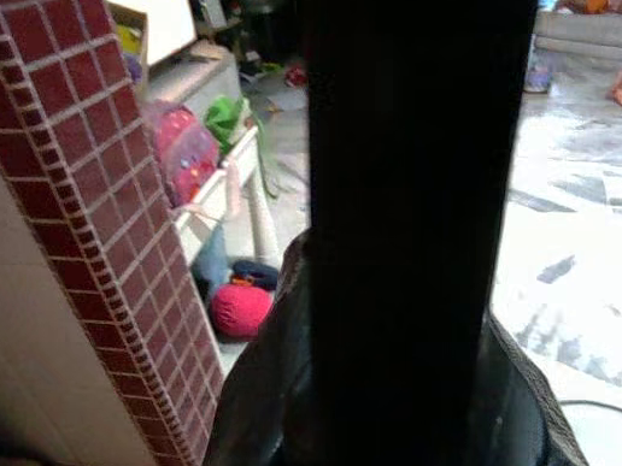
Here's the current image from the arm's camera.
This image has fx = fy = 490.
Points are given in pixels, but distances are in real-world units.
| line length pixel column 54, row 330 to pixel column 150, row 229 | 188 millimetres |
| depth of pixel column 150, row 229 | 669 millimetres |
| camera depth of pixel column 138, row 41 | 1021 millimetres |
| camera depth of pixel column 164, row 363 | 707 millimetres |
